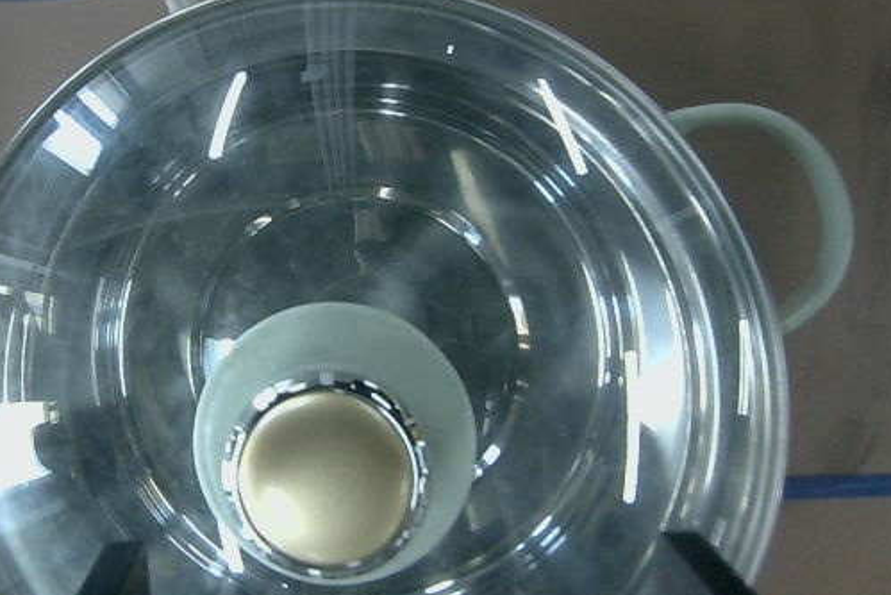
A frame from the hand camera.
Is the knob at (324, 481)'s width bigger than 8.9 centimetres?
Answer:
no
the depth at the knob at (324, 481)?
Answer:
roughly 0.170 metres
